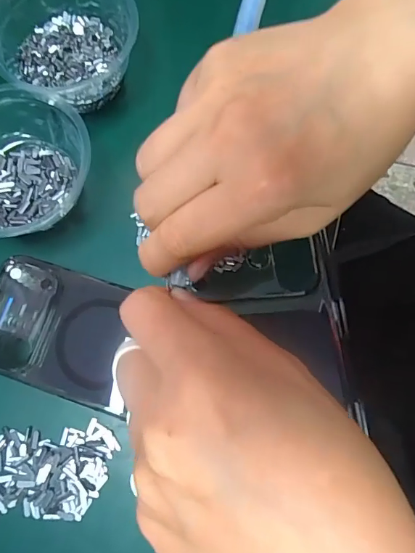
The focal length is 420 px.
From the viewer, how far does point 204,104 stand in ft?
0.51

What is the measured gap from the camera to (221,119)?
14.6 centimetres

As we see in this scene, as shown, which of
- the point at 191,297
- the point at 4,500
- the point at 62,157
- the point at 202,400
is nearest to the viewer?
the point at 202,400

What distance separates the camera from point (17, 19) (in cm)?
33.8

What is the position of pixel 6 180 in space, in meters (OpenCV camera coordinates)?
(-0.153, -0.072, 0.312)

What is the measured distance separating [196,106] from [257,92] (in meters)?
0.02

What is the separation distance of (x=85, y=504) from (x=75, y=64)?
330 mm

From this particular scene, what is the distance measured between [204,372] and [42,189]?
24.8 centimetres

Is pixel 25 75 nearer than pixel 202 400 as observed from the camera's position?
No

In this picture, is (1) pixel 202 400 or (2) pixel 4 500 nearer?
(1) pixel 202 400

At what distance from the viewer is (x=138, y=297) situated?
0.15 meters

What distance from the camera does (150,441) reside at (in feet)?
0.39

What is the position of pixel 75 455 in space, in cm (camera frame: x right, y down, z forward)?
(-8.9, 12.2, 27.7)

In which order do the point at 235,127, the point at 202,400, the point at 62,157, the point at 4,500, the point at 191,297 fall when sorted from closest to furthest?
the point at 202,400
the point at 235,127
the point at 191,297
the point at 4,500
the point at 62,157

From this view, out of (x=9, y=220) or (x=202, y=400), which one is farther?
(x=9, y=220)

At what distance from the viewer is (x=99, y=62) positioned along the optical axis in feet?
1.11

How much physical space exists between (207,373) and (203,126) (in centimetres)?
8.9

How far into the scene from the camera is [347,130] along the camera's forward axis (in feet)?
0.48

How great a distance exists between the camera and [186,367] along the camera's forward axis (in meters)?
0.12

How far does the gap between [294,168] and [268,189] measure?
1.1cm

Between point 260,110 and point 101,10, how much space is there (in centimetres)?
27.3

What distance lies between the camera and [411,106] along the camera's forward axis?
15.5 cm

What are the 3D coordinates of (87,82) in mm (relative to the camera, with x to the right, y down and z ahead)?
(-95, -153, 331)
